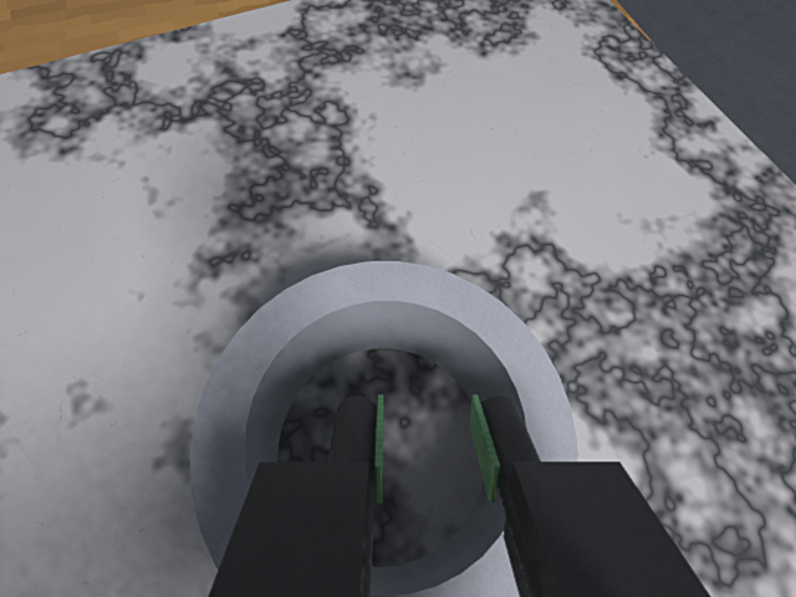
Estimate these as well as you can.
Prompt: How far to the left or right of where the gripper is pointing is the roll of tape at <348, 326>? Report lengths in centimetres. A rough figure will do. Just the number. Count right as positive.
Response: -2

Prompt: To center the gripper on the spot at <185, 152>, go left or right?
Response: left

Prompt: Relative to the TCP, is the spot at <75, 6> off to the right?
Response: no

Prompt: Tell me which way, left or right, the TCP should go for the spot at <139, 458>.
Response: left

